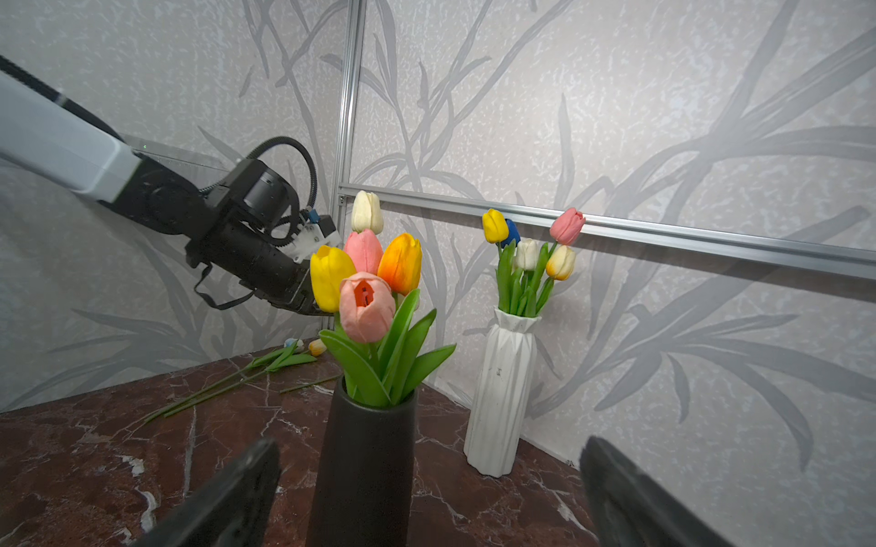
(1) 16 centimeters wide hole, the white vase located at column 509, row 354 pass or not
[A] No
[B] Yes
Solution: [B] Yes
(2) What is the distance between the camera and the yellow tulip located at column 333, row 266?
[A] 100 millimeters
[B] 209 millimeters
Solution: [B] 209 millimeters
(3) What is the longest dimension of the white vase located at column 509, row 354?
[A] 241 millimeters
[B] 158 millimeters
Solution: [A] 241 millimeters
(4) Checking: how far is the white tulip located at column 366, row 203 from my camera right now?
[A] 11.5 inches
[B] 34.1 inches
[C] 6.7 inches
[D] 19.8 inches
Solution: [A] 11.5 inches
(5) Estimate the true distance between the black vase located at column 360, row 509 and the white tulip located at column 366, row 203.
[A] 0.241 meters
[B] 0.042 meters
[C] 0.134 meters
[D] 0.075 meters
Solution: [A] 0.241 meters
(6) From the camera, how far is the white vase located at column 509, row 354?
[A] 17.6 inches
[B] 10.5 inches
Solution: [A] 17.6 inches
